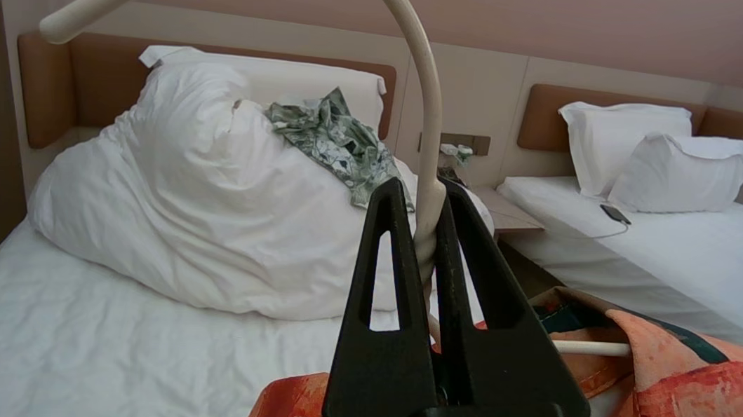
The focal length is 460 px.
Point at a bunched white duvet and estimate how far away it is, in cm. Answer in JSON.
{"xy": [194, 208], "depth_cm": 91.6}
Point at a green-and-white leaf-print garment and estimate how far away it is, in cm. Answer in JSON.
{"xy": [339, 141], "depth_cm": 100.6}
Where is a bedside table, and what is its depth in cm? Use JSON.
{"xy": [510, 215], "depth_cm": 184.2}
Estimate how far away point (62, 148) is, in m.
1.35
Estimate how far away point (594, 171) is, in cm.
193.7
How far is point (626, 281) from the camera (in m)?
1.49
